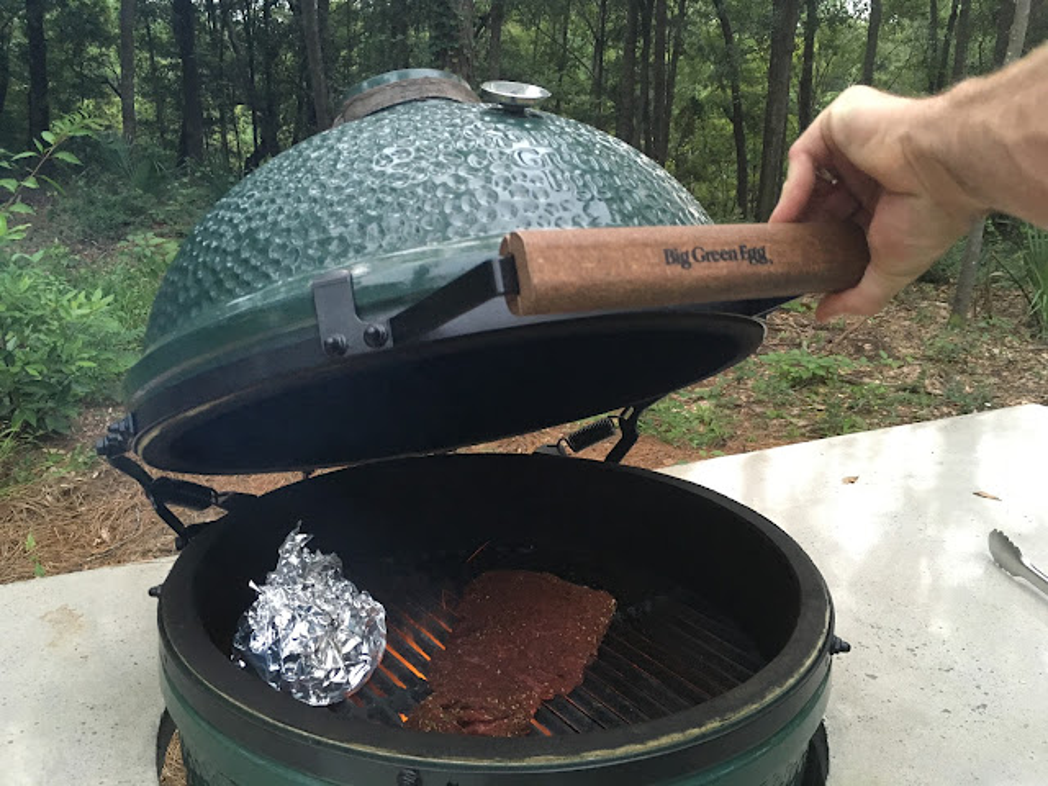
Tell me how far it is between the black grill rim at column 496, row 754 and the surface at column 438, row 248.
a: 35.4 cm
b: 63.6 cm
a
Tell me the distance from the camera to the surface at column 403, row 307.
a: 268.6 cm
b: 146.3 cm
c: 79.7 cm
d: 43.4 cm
c
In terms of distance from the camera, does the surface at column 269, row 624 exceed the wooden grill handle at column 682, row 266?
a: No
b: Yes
b
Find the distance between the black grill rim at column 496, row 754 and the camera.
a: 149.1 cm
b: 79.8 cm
b
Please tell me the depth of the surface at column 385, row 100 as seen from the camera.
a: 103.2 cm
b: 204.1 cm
a
